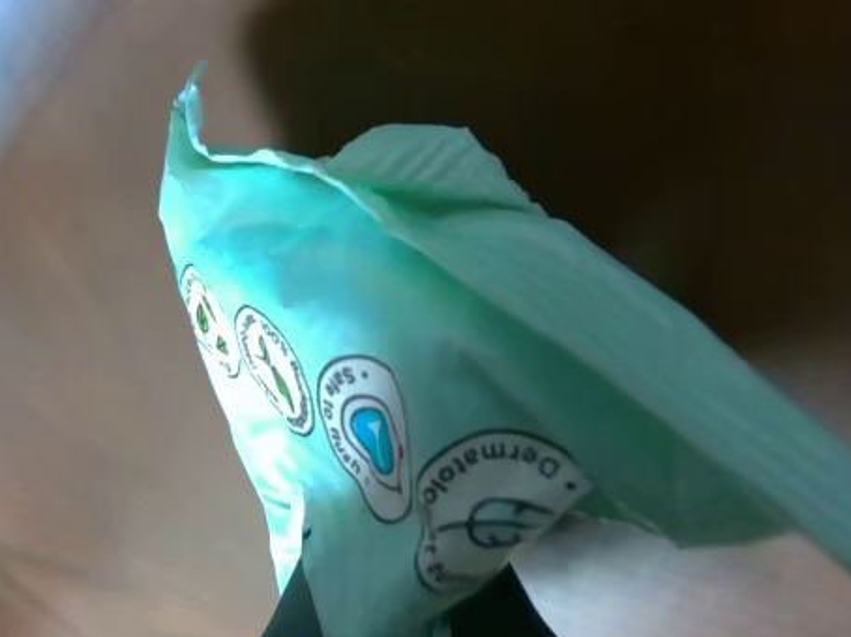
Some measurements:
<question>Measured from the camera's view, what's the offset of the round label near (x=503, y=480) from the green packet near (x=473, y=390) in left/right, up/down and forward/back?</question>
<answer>right: 0.3 cm; down: 0.9 cm; back: 0.1 cm</answer>
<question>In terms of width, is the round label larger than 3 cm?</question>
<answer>no</answer>
